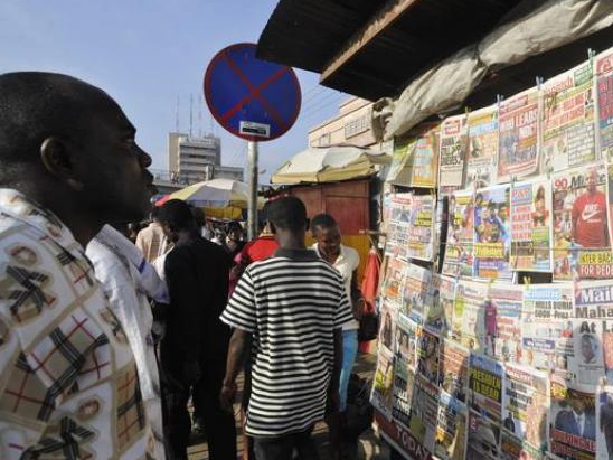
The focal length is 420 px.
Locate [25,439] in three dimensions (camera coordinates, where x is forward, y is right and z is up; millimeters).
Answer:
(617, -403, -301)

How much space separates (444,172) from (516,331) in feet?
3.42

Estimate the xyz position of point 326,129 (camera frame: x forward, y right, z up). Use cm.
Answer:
(1911, 92, 460)

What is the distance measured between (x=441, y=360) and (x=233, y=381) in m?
1.24

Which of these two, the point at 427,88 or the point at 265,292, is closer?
the point at 265,292

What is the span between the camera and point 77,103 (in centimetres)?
92

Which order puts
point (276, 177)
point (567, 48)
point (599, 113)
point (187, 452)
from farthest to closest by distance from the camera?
point (276, 177)
point (187, 452)
point (567, 48)
point (599, 113)

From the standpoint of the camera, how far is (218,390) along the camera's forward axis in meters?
3.06

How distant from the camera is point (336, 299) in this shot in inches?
92.5

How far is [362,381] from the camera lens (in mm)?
4035

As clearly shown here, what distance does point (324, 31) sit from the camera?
9.39 ft

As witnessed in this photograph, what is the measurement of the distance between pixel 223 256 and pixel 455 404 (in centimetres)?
185

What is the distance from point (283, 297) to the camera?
7.08 ft

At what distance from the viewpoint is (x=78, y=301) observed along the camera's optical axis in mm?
720

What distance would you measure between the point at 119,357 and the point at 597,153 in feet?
6.12

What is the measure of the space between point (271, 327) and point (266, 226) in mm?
2102

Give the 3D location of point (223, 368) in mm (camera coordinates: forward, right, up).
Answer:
(3078, -605, -1014)

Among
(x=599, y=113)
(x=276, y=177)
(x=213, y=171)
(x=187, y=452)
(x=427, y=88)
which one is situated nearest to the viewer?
(x=599, y=113)

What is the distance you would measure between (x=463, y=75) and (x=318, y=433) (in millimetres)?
3129

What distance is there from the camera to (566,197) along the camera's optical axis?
5.90 ft

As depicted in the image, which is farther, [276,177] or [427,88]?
[276,177]

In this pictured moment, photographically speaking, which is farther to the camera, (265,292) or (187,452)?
(187,452)

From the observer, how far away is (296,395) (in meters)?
2.18
